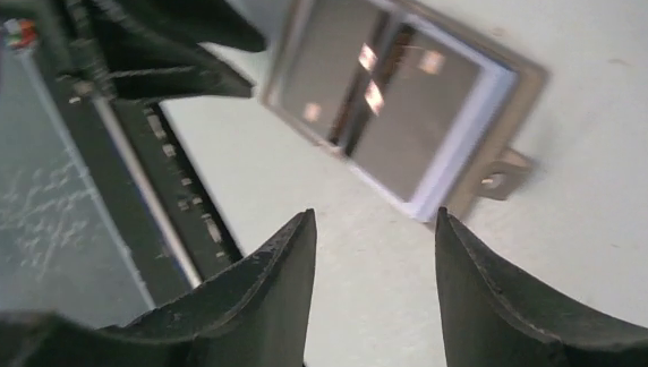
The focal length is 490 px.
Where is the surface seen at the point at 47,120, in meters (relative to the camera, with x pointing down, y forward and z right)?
(-0.063, 0.513, -0.272)

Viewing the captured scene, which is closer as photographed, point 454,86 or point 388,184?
point 454,86

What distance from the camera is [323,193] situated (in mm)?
324

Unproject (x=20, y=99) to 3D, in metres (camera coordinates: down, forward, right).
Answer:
(-0.088, 0.536, -0.311)

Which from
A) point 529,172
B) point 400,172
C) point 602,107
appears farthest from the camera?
point 400,172

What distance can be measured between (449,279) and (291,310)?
38 millimetres

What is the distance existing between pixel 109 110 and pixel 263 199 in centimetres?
18.5

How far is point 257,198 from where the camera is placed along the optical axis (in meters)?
0.362

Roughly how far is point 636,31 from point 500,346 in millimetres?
192

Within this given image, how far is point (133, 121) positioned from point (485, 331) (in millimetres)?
404

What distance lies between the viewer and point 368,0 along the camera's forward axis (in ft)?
0.866

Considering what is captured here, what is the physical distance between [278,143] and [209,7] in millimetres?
96

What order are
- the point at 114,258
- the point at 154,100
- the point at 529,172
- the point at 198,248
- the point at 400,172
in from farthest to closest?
the point at 114,258, the point at 198,248, the point at 154,100, the point at 400,172, the point at 529,172

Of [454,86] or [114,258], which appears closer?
[454,86]

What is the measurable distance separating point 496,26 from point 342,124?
102 millimetres

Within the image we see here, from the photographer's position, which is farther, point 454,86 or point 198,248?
point 198,248

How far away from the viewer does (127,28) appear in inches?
10.04

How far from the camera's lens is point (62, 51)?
0.267m

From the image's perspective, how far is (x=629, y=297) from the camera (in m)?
0.222

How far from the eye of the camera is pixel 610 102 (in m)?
0.210

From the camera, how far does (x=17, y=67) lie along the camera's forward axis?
527 millimetres

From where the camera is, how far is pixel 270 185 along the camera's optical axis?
35.2 centimetres

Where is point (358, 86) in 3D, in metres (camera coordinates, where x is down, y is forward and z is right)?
(-0.055, 0.277, 0.020)
